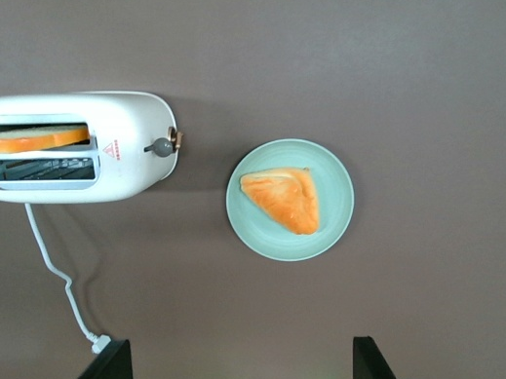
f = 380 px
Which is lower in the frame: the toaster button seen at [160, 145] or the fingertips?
In the frame, the fingertips appear lower than the toaster button seen at [160, 145].
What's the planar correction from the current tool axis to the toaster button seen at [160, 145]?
Aligning the claw with the toaster button seen at [160, 145] in the gripper's frame takes 12.5 cm left and 8.7 cm up.
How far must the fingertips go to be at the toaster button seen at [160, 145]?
Right now, the toaster button seen at [160, 145] is 35.0 cm from the gripper tips.
